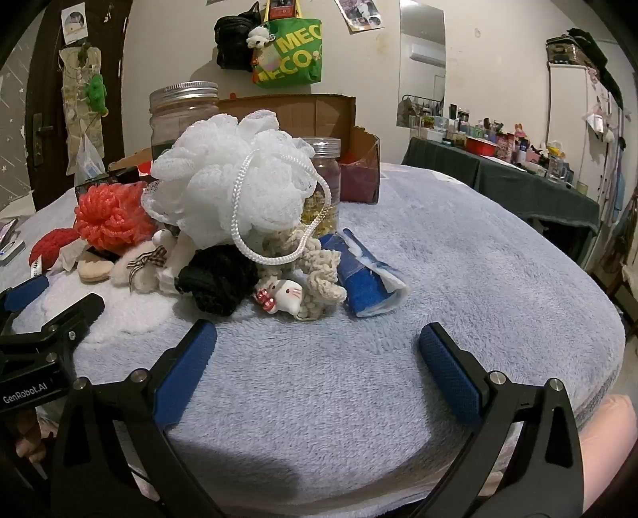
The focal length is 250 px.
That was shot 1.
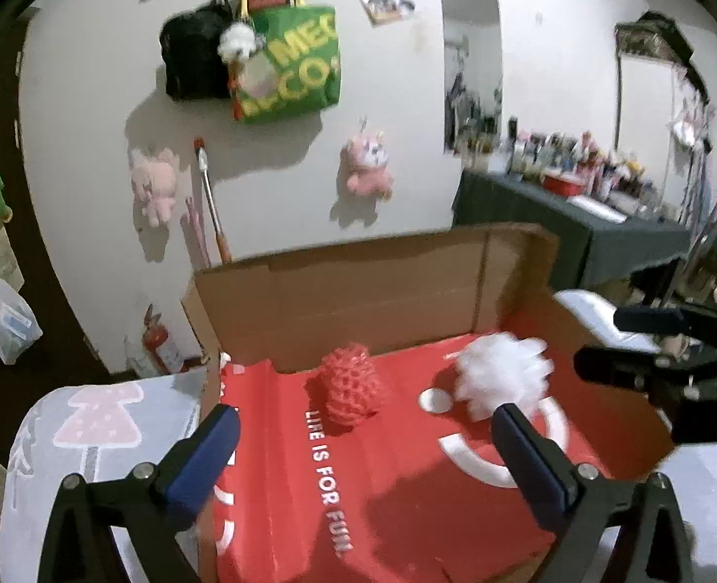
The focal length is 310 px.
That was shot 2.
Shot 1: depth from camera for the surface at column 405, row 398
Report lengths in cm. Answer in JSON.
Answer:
{"value_cm": 7.9}
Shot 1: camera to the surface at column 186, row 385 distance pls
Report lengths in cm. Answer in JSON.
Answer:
{"value_cm": 7.2}
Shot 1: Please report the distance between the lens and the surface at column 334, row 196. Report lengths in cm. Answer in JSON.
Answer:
{"value_cm": 17.6}
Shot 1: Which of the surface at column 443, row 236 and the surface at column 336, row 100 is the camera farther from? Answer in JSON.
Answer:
{"value": "surface at column 336, row 100"}
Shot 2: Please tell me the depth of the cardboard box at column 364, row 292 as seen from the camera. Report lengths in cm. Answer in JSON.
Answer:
{"value_cm": 28.7}
